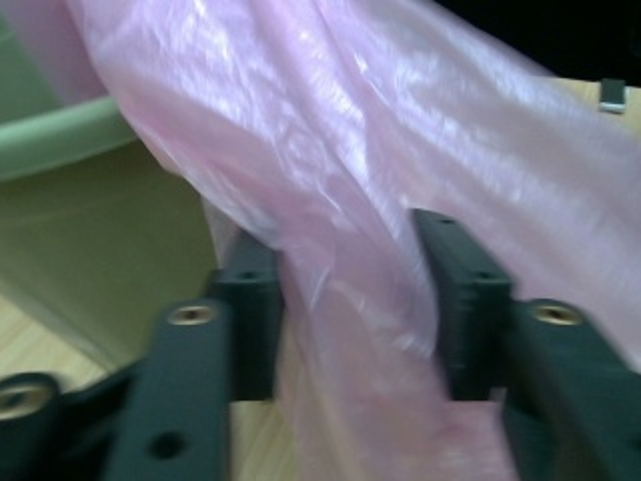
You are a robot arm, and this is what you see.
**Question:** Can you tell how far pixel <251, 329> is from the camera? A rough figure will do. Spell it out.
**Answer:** Eight centimetres.

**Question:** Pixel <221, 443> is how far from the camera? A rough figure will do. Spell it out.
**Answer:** Five centimetres.

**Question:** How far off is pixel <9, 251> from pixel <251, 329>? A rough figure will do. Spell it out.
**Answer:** Ten centimetres.

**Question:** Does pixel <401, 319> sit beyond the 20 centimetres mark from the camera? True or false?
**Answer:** False.

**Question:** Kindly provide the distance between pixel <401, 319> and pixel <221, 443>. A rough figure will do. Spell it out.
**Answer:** Five centimetres.

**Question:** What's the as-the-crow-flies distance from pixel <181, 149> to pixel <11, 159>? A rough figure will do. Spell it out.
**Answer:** Four centimetres.

